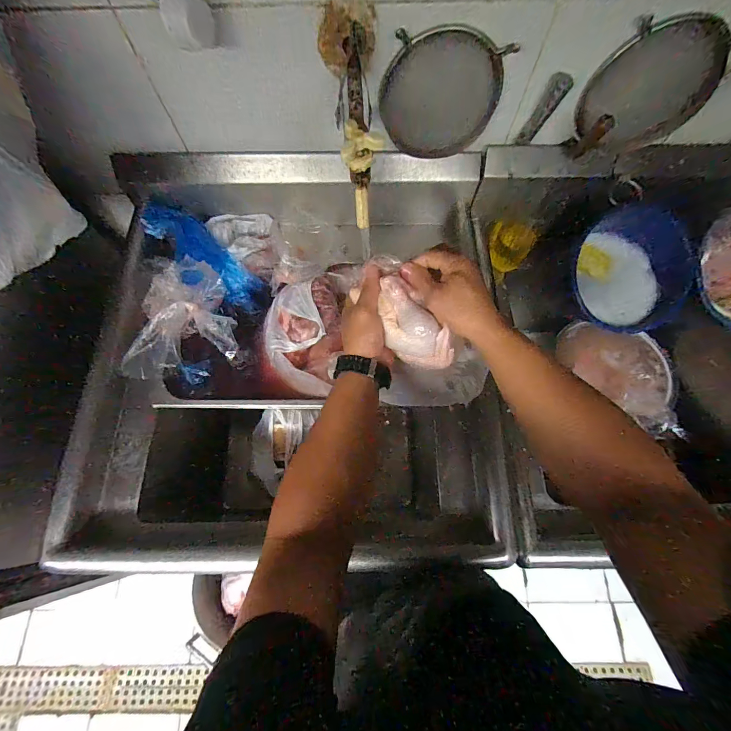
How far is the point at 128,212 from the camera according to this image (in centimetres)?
69.8

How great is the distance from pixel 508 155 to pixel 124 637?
80.15 inches

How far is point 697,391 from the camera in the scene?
0.873m

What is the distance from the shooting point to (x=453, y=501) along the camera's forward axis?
1.881 feet

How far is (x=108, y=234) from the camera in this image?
684mm

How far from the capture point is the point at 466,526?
0.550m

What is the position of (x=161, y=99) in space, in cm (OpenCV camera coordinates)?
(-33.9, -44.4, 57.3)

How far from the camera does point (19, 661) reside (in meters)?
1.269

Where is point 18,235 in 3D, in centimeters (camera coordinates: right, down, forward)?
(-42.5, -15.9, 42.1)

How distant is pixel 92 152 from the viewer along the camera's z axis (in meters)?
0.622

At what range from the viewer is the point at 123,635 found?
1355 mm

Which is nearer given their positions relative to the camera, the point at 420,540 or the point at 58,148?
the point at 420,540

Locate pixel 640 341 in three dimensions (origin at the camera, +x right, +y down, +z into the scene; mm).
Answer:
(766, -67, 958)

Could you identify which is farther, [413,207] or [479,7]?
[413,207]

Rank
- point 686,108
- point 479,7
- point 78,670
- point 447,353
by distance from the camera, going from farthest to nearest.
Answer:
point 78,670 → point 686,108 → point 479,7 → point 447,353

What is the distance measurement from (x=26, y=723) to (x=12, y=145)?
1902mm

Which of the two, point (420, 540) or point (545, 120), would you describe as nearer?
point (420, 540)

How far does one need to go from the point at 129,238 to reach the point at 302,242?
0.349m

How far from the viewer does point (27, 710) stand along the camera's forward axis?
1.233 m

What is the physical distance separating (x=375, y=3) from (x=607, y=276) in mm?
612

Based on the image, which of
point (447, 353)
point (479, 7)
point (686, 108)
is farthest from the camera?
point (686, 108)

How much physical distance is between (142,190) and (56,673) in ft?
5.719

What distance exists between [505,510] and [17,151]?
2.599 feet
